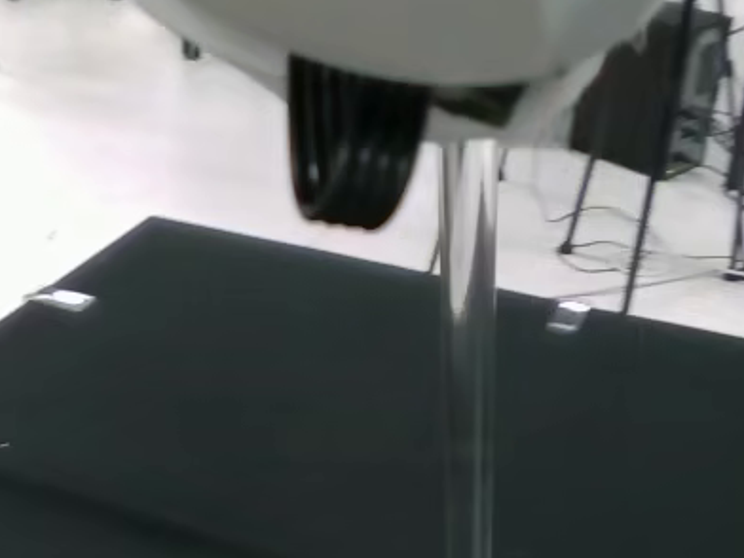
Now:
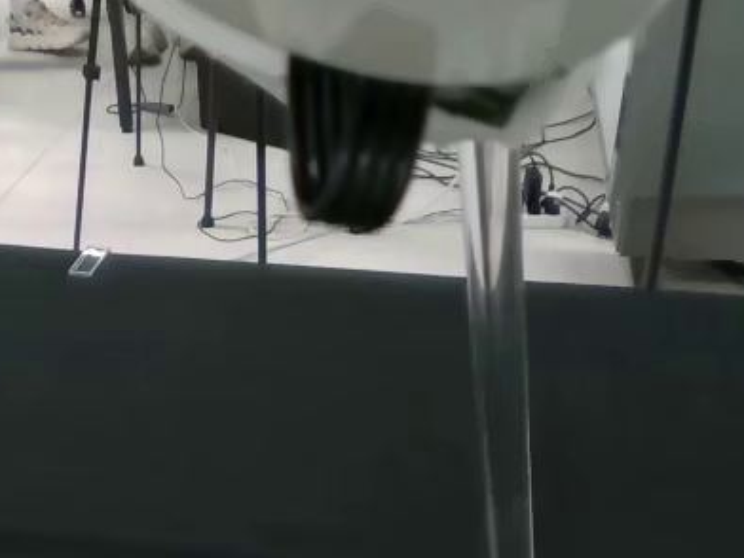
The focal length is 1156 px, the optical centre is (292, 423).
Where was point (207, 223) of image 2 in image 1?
[566, 249]
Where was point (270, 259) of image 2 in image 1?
[634, 297]
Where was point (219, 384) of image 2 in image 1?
[741, 490]
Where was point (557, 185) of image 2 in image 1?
out of view
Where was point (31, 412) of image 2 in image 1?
[525, 489]
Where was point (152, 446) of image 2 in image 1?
[672, 557]
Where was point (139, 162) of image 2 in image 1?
[501, 177]
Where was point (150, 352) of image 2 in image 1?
[653, 436]
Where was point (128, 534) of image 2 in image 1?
out of view
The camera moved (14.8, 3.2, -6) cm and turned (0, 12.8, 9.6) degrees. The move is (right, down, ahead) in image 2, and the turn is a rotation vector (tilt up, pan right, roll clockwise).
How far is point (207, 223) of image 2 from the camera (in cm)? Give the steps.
In image 1: (566, 249)
Lens distortion: small
With the camera's turn undone = (566, 249) rotated by (0, -12.8, -9.6) degrees = (272, 232)
Parallax in x = 272 - 207 = 65 px
Pixels from centre = 272 - 292 = -20 px
Depth = (focal length * move right - pixels from centre * move ahead) / parallax = (1156 * 14.8 - (-20) * (-6)) / 65 = (17108.8 - 120) / 65 = 16988.8 / 65 = 261.4 cm
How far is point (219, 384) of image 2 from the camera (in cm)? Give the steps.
In image 1: (741, 490)
Lens distortion: small
With the camera's turn undone = (741, 490) rotated by (0, -12.8, -9.6) degrees = (469, 436)
Parallax in x = 469 - 219 = 250 px
Pixels from centre = 469 - 292 = 177 px
Depth = (focal length * move right - pixels from centre * move ahead) / parallax = (1156 * 14.8 - 177 * (-6)) / 250 = (17108.8 - (-1062)) / 250 = 18170.8 / 250 = 72.7 cm
